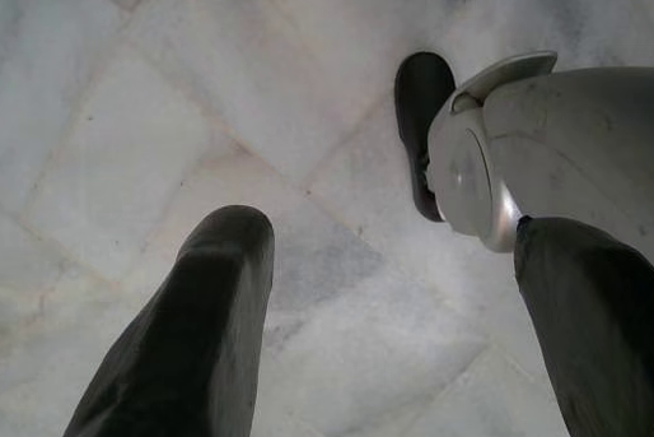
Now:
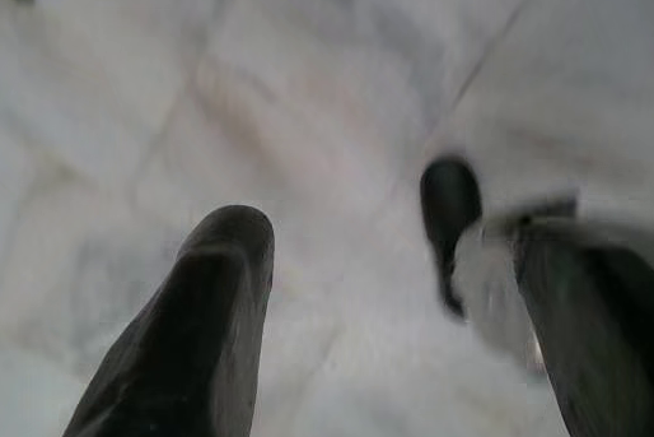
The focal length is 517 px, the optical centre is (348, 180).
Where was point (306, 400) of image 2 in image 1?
[432, 409]
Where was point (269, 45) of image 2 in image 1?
[486, 63]
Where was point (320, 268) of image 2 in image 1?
[479, 289]
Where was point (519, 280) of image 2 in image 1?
on the gripper
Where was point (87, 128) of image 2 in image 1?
[275, 108]
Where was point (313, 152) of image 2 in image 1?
hidden
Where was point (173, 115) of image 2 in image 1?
[370, 113]
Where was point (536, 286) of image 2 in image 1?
on the gripper
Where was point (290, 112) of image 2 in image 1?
hidden
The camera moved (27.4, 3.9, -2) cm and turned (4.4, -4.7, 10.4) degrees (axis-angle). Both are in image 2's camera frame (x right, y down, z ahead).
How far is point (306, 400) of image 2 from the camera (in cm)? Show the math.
Same point in image 1: (432, 409)
Lens distortion: small
With the camera's turn undone = (432, 409) rotated by (-4.4, 4.7, -10.4) degrees = (526, 439)
Shift in x = 526 - 306 = 220 px
Pixels from centre = 526 - 348 = 178 px
Depth = (focal length * move right - pixels from centre * move ahead) / shift = (517 * 27.4 - 178 * (-2)) / 220 = (14165.8 - (-356)) / 220 = 14521.8 / 220 = 66.0 cm
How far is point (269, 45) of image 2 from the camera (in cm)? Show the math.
Same point in image 1: (486, 63)
Lens distortion: small
With the camera's turn undone = (486, 63) rotated by (-4.4, 4.7, -10.4) degrees = (509, 75)
Shift in x = 509 - 269 = 240 px
Pixels from centre = 509 - 348 = 161 px
Depth = (focal length * move right - pixels from centre * move ahead) / shift = (517 * 27.4 - 161 * (-2)) / 240 = (14165.8 - (-322)) / 240 = 14487.8 / 240 = 60.4 cm
